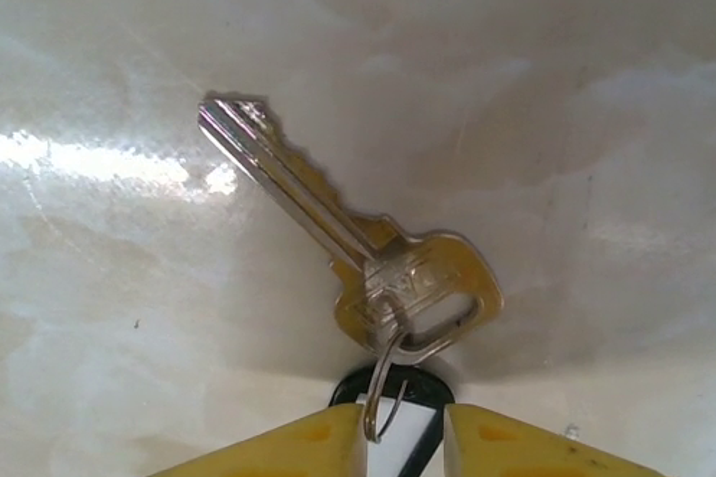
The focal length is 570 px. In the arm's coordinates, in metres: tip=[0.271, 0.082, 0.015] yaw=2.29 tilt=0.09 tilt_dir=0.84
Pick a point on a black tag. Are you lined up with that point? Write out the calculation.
Black tag: pixel (427, 391)
Going straight down, the gripper lands at: (406, 395)
Gap right in the picture ≈ 0.003 m
Gap up in the picture ≈ 0.001 m
Picture right, in the arm's axes = (cos(yaw), sin(yaw)) = (cos(2.29), sin(2.29)) = (-0.659, 0.752)
Picture up, in the arm's axes = (-sin(yaw), cos(yaw)) = (-0.752, -0.659)
Move = gap right * picture right + gap up * picture up = 0.003 * (-0.659, 0.752) + 0.001 * (-0.752, -0.659) = (-0.003, 0.002) m
New position = tip + move = (0.271, 0.082) + (-0.003, 0.002) = (0.268, 0.084) m
Distance to move = sqrt((-0.003)^2 + 0.002^2) = 0.004 m
Lined up (within 0.02 m)? 0.004 < 0.02, so yes
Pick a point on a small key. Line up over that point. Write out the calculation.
Small key: pixel (379, 260)
Going straight down, the gripper lands at: (406, 395)
Gap right in the picture ≈ -0.005 m
Gap up in the picture ≈ 0.028 m
Picture right, in the arm's axes = (cos(yaw), sin(yaw)) = (cos(2.29), sin(2.29)) = (-0.659, 0.752)
Picture up, in the arm's axes = (-sin(yaw), cos(yaw)) = (-0.752, -0.659)
Move = gap right * picture right + gap up * picture up = -0.005 * (-0.659, 0.752) + 0.028 * (-0.752, -0.659) = (-0.018, -0.022) m
New position = tip + move = (0.271, 0.082) + (-0.018, -0.022) = (0.253, 0.060) m
Distance to move = sqrt((-0.018)^2 + (-0.022)^2) = 0.028 m
Already lined up (within 0.02 m)? 0.028 >= 0.02, so no
